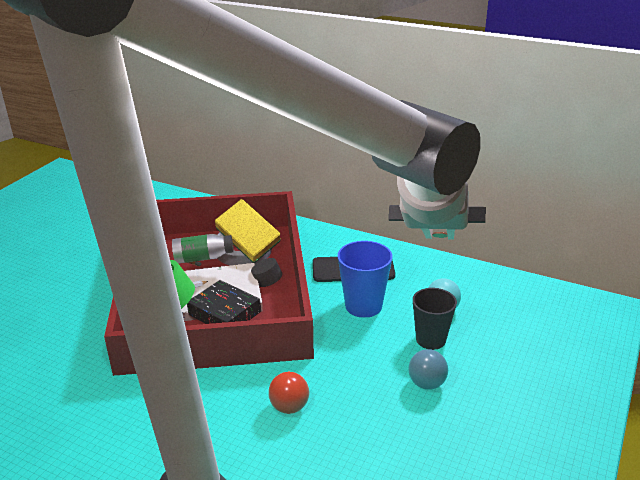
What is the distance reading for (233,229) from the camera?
4.156 ft

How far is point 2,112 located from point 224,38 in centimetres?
357.7

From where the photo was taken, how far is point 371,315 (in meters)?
1.166

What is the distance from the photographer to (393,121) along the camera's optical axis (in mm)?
525

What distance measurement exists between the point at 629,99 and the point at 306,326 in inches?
28.67

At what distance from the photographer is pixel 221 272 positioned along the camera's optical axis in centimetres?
124.4

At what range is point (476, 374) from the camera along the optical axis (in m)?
1.050

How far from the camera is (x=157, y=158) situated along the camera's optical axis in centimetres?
188.7

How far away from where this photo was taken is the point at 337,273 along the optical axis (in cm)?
125.9

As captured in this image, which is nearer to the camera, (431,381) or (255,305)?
(431,381)

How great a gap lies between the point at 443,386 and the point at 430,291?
15.1 cm

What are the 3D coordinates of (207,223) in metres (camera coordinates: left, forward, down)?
(0.219, 1.385, -0.032)

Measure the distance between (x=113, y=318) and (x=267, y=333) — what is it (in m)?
0.229

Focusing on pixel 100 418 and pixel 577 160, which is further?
pixel 577 160

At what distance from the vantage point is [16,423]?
979mm

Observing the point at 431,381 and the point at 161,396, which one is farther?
the point at 431,381

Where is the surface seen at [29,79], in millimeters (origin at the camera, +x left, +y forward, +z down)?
(1404, 3445, -776)

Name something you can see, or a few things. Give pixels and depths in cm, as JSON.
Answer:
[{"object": "box", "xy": [223, 304], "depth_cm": 112.0}]
